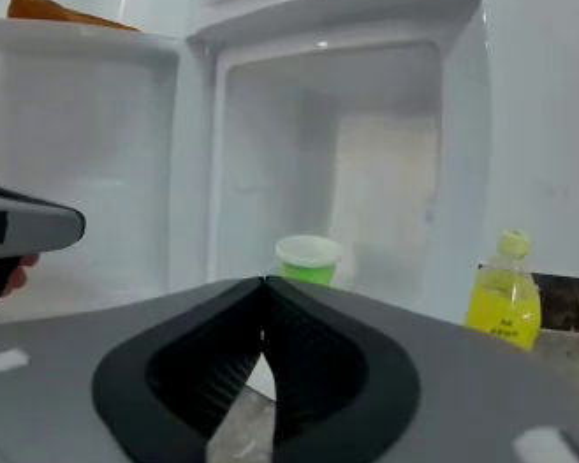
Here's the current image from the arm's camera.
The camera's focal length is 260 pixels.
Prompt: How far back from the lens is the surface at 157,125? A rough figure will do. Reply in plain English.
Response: Estimated at 27 cm.

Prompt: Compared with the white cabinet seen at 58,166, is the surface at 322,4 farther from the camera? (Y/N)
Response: N

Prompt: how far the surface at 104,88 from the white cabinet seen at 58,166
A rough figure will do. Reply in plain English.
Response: 11 cm

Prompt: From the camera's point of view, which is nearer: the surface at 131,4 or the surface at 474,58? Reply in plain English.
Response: The surface at 474,58 is in front.

